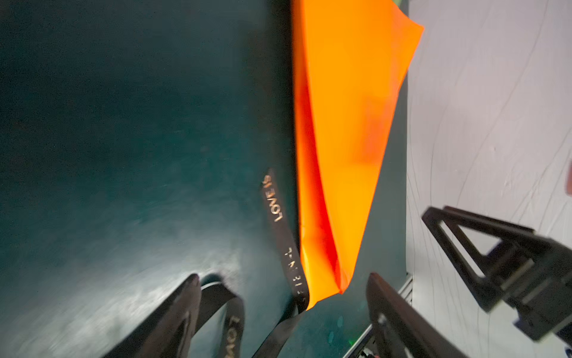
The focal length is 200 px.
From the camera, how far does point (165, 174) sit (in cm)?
16.6

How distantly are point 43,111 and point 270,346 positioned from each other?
29.0cm

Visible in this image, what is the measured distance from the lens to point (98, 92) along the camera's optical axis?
138 mm

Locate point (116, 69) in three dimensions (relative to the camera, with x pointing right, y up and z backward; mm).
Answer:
(-118, 69, -143)

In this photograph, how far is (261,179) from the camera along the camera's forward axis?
0.225 metres

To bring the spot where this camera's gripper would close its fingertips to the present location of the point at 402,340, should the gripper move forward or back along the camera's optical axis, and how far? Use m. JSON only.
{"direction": "back", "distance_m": 0.033}

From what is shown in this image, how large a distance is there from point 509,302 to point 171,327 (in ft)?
0.809

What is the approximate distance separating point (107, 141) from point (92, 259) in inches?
3.05

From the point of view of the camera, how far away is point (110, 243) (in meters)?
0.145

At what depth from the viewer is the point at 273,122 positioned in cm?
23.2

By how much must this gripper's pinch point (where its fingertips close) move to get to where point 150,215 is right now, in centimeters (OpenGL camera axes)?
(-10.5, 1.9, -6.6)

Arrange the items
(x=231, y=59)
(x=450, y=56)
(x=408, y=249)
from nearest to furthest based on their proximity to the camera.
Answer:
(x=231, y=59) → (x=450, y=56) → (x=408, y=249)

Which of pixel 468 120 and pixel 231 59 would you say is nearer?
pixel 231 59

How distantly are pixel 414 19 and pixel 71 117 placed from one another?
2.194 ft

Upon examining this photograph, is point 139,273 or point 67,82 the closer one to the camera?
point 67,82

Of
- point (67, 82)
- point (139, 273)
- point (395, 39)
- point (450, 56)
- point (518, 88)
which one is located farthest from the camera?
point (450, 56)

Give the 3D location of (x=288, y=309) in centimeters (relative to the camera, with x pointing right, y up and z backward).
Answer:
(0.8, -16.7, -26.3)

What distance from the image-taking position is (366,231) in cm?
39.0

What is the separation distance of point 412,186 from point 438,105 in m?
0.194

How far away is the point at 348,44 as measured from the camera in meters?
0.237

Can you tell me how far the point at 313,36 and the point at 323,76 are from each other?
0.037 m

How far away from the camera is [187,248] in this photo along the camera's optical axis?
0.179 metres

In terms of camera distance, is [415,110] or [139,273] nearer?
[139,273]

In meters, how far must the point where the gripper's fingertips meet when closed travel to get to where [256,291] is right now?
0.157

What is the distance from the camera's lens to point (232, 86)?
19.9 centimetres

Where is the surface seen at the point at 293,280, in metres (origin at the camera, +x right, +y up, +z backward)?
(0.015, -0.132, -0.264)

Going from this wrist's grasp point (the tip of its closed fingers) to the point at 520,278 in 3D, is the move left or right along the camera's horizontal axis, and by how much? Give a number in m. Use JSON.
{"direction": "right", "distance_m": 0.188}
